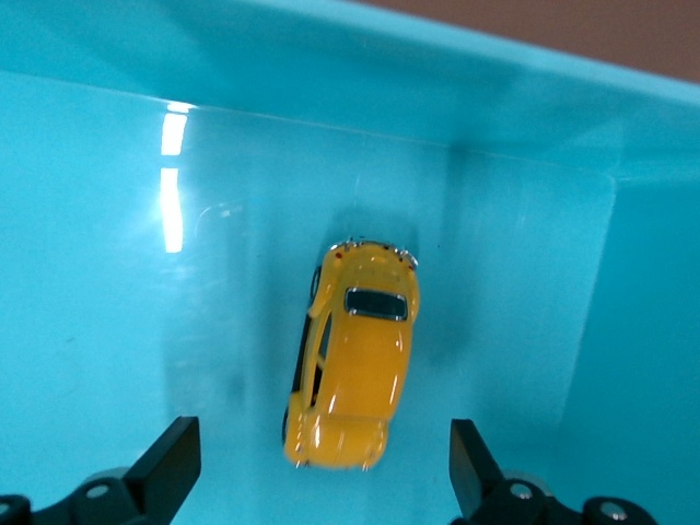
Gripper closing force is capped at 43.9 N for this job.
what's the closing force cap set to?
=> 43.9 N
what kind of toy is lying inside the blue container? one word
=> Car
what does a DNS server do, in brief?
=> Translates domain names to IP addresses
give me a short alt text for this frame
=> Toy car in a bin
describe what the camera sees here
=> A yellow toy car sits in a blue plastic bin, with two black gripper fingers at the bottom edge of the view.
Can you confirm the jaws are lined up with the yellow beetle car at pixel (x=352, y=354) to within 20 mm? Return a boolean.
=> False
